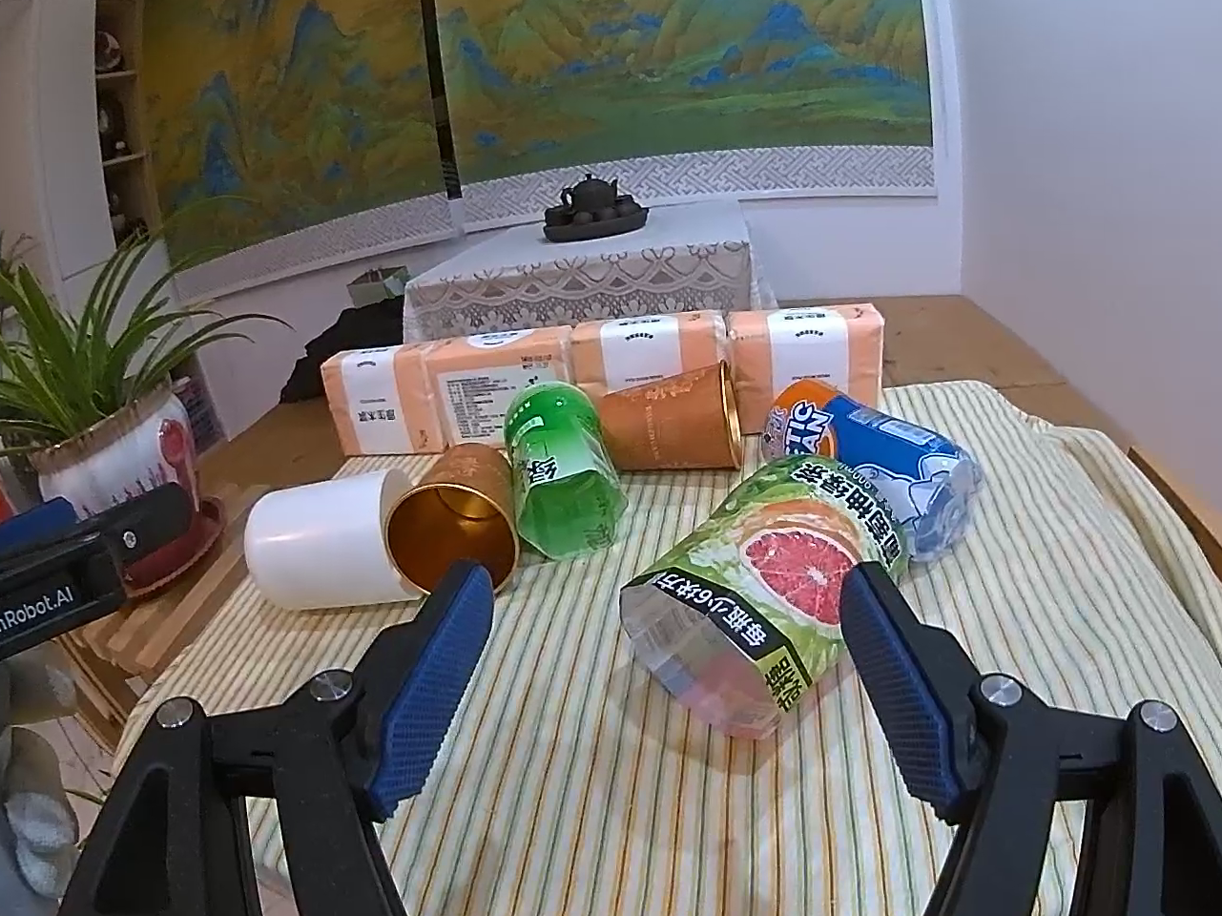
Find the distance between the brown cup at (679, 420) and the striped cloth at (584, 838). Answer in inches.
10in
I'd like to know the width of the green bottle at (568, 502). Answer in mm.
56mm
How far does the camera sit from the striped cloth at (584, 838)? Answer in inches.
7in
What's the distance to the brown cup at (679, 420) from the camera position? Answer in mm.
374mm
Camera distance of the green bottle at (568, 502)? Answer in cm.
32cm
